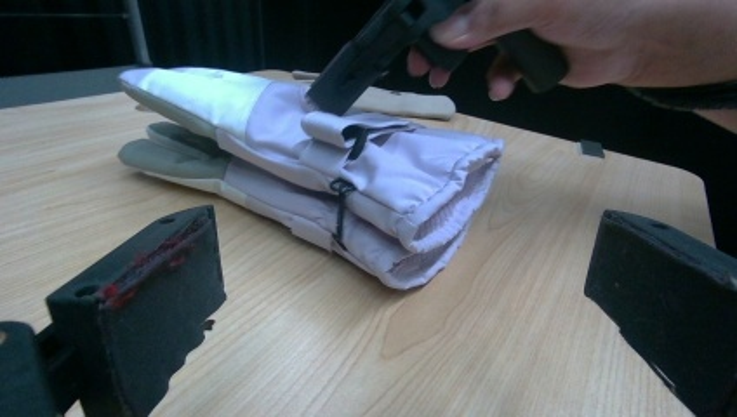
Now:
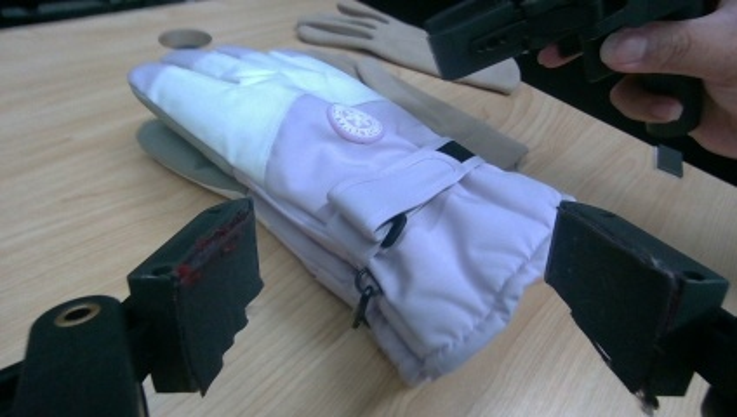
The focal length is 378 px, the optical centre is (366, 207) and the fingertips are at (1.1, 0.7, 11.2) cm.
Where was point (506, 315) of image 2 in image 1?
[459, 181]
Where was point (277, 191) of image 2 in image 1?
[256, 139]
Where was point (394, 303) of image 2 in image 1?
[365, 189]
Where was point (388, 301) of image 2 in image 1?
[360, 191]
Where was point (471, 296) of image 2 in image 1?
[428, 177]
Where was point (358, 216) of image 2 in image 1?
[327, 126]
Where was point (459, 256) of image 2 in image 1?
[414, 160]
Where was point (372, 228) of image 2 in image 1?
[338, 132]
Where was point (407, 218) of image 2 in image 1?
[367, 138]
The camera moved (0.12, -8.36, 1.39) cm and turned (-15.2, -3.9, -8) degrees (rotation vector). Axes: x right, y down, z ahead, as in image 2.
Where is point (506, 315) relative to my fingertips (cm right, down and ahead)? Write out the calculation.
Same point in image 1: (459, 181)
Lens distortion: small
With the camera's turn undone = (459, 181) rotated by (15.2, 3.9, 8) degrees = (503, 91)
Disparity in y = 91 - 315 = -224 px
Pixels from centre = 91 - 207 = -116 px
Depth = (focal length * move down - pixels from centre * move ahead) / disparity = (378 * (-8.36) - (-116) * 1.39) / (-224) = (-3160.08 - (-161.24)) / (-224) = -2998.84 / (-224) = 13.4 cm
Right of the camera = (x - centre x) * depth / focal length = (506 - 366) * 13.4 / 378 = 5.0 cm
Down from the camera = (y - centre y) * depth / focal length = (315 - 207) * 13.4 / 378 = 3.8 cm
Offset = (right, down, depth) - fingertips = (5.0, 3.8, 13.4) - (1.1, 0.7, 11.2) = (3.9, 3.1, 2.2) cm
Is that point where the fingertips would close? no
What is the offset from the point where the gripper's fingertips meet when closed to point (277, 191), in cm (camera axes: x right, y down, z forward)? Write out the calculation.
Same point in image 1: (256, 139)
Lens distortion: small
With the camera's turn undone = (256, 139) rotated by (15.2, 3.9, 8) degrees = (293, 15)
Disparity in y = 15 - 191 = -176 px
Pixels from centre = 15 - 207 = -192 px
Depth = (focal length * move down - pixels from centre * move ahead) / disparity = (378 * (-8.36) - (-192) * 1.39) / (-176) = (-3160.08 - (-266.88)) / (-176) = -2893.2 / (-176) = 16.4 cm
Right of the camera = (x - centre x) * depth / focal length = (277 - 366) * 16.4 / 378 = -3.9 cm
Down from the camera = (y - centre y) * depth / focal length = (191 - 207) * 16.4 / 378 = -0.7 cm
Offset = (right, down, depth) - fingertips = (-3.9, -0.7, 16.4) - (1.1, 0.7, 11.2) = (-5.0, -1.4, 5.2) cm
Is that point where the fingertips would close? no
